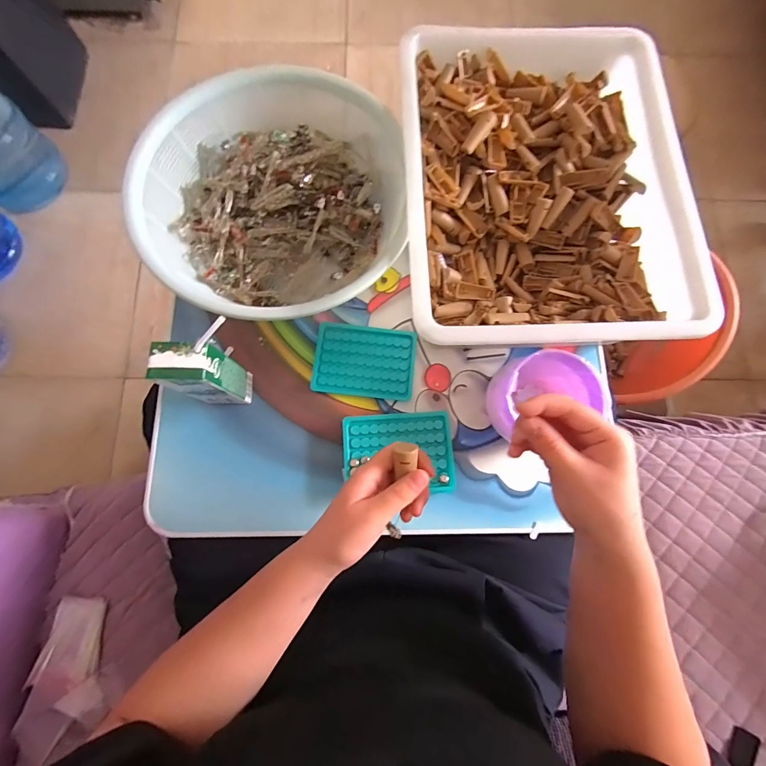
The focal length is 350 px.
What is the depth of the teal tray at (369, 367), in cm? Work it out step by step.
Opposite edges: (314, 356), (414, 367)
Real size ~ 13.3 cm
Size in the image = sqrt((414 - 314)**2 + (367 - 356)**2) = 101 px
Depth = focal length * real size / size in the image = 350 * 13.3 / 101 = 46.1 cm
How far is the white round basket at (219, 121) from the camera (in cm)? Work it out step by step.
Opposite edges: (122, 193), (406, 193)
Real size ~ 36.5 cm
Size in the image = 406 - 122 = 284 px
Depth = focal length * real size / size in the image = 350 * 36.5 / 284 = 45.0 cm
